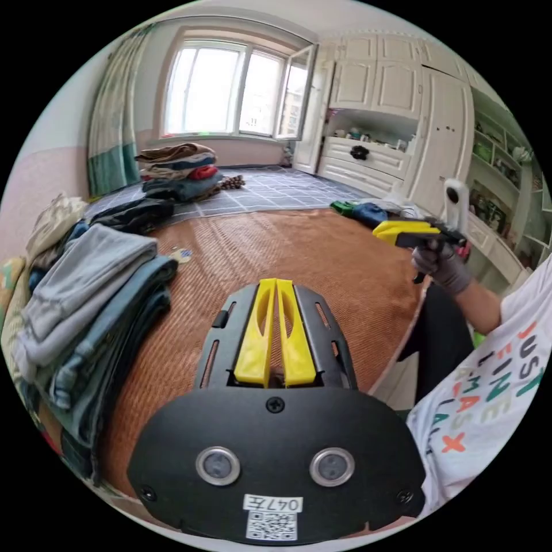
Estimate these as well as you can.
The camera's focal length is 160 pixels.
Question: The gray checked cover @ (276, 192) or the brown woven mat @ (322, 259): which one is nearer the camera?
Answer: The brown woven mat

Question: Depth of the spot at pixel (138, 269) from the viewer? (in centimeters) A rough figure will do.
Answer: 29 centimeters

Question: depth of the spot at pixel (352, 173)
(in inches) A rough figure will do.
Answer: 74 inches

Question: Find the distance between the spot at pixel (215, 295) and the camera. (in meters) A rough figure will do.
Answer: 0.38 meters

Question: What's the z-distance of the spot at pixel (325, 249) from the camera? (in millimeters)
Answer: 656 millimeters

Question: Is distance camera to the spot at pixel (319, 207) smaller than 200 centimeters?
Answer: Yes

